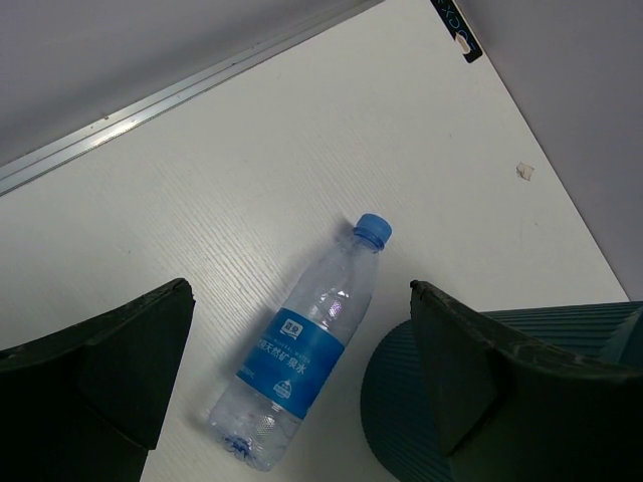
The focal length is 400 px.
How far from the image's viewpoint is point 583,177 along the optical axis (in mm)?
505

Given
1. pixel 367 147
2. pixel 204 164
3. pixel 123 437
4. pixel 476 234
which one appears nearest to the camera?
pixel 123 437

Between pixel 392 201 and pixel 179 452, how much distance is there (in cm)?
30.2

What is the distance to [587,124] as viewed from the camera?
1.533 ft

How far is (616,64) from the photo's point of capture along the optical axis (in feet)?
1.358

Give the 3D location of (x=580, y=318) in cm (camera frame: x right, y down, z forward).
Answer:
(15.7, 4.4, 23.1)

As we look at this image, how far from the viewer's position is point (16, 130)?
0.972 ft

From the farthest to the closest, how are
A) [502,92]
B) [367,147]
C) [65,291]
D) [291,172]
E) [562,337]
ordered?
[502,92] > [367,147] > [291,172] > [65,291] > [562,337]

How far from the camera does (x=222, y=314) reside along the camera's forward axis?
334 mm

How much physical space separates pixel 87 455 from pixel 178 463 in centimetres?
26.4

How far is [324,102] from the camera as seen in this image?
40.0 centimetres

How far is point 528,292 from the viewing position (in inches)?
18.90

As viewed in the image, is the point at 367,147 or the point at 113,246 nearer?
the point at 113,246

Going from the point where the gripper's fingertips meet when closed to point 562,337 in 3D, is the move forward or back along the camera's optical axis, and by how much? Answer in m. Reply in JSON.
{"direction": "forward", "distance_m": 0.074}

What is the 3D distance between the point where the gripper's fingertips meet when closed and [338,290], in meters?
0.168

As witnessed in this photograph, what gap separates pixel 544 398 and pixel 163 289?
110 mm

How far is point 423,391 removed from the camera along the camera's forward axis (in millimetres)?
296

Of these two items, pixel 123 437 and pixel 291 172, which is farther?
pixel 291 172

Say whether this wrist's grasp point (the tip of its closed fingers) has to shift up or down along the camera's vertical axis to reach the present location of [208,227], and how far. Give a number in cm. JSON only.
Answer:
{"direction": "up", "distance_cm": 3.2}

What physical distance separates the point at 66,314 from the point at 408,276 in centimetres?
30.8

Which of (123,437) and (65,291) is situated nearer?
(123,437)

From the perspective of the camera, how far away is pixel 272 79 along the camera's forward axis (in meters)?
0.381

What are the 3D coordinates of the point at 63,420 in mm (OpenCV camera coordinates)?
(-47, 33, 73)

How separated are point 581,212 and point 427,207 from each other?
0.857ft

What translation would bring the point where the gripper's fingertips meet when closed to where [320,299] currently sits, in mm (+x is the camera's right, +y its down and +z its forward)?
(11, 26, 159)

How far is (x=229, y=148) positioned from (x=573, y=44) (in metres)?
0.394

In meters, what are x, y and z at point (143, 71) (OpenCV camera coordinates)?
(-0.145, -0.147, 0.333)
